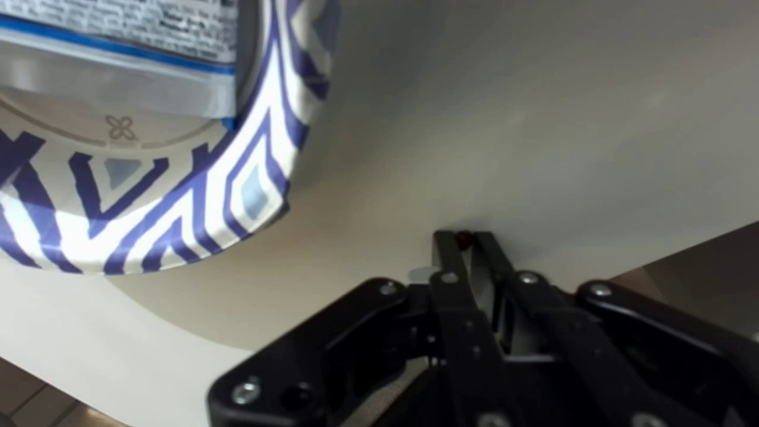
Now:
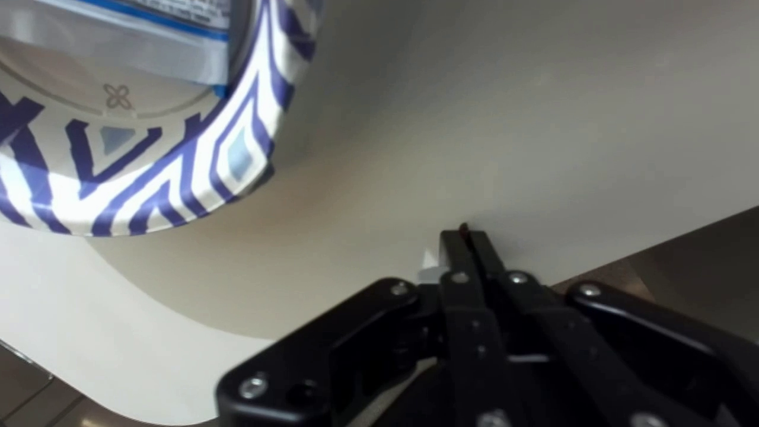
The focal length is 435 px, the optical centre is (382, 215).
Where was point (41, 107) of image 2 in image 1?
[42, 141]
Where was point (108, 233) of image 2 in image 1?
[121, 272]
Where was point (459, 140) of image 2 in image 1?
[472, 161]
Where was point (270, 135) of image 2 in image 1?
[286, 175]
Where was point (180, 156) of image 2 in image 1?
[190, 191]
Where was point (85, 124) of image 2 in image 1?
[89, 157]
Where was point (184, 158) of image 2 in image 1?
[194, 193]
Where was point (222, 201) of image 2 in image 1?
[237, 239]
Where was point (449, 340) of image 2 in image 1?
on the gripper
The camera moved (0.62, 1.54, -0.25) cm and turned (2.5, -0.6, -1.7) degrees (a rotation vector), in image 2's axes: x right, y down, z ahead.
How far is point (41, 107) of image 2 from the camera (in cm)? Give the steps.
Same point in image 1: (42, 141)
Lens distortion: small
Without the rotation = (42, 141) rotated by (-2.5, 0.6, 1.7) degrees = (54, 151)
Shift in y = 151 - 107 = 44 px
Pixels from centre = 151 - 215 = -64 px
Depth = (focal length × move down - pixels from centre × move ahead) / shift = (435 × 1.54 - (-64) × (-0.25)) / 44 = (669.9 - 16) / 44 = 653.9 / 44 = 14.9 cm
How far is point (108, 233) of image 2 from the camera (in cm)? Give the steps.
Same point in image 1: (121, 272)
Lens distortion: small
Without the rotation = (121, 272) rotated by (-2.5, 0.6, 1.7) degrees = (124, 283)
Shift in y = 283 - 233 = 50 px
Pixels from centre = 283 - 215 = 68 px
Depth = (focal length × move down - pixels from centre × move ahead) / shift = (435 × 1.54 - 68 × (-0.25)) / 50 = (669.9 - (-17)) / 50 = 686.9 / 50 = 13.7 cm
